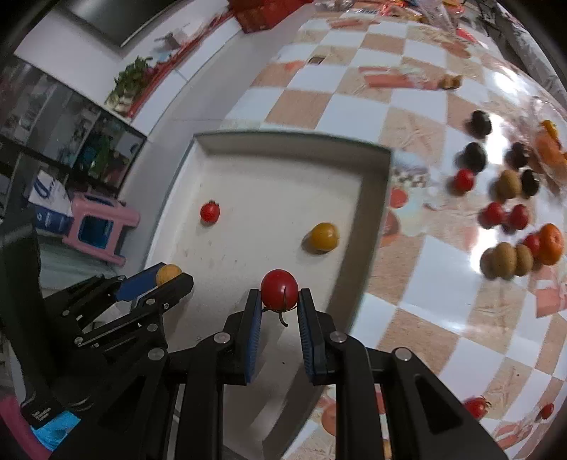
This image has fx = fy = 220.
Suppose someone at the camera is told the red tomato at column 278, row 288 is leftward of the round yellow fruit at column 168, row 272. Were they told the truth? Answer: no
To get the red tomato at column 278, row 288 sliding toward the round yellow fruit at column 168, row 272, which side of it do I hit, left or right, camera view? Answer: right
